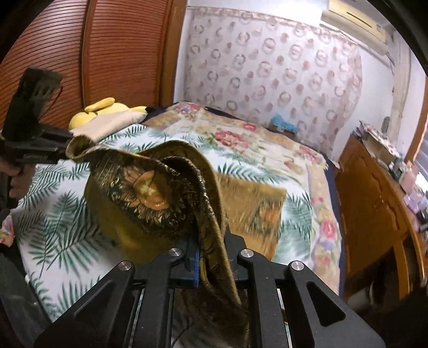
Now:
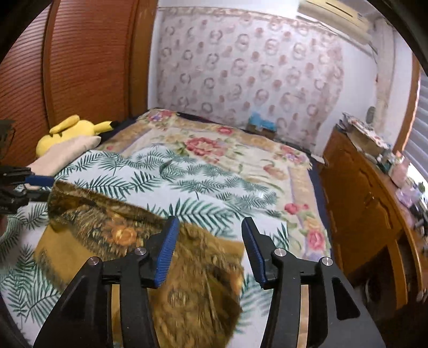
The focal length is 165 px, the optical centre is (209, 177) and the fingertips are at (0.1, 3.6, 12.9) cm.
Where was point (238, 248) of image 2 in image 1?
[282, 191]
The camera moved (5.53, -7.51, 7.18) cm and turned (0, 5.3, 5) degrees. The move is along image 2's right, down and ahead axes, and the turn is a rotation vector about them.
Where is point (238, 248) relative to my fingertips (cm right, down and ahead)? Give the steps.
In image 1: (282, 191)
Lens distortion: too large to triangulate
Estimated depth ≈ 18.6 cm
Right of the camera ≈ 3.6 cm
Down from the camera ≈ 8.7 cm
Offset = (right, down, depth) - fingertips = (3.6, 8.7, 18.6) - (0.1, 3.6, 12.9) = (3.5, 5.1, 5.7) cm
If I closed now, would that point be between the fingertips? no
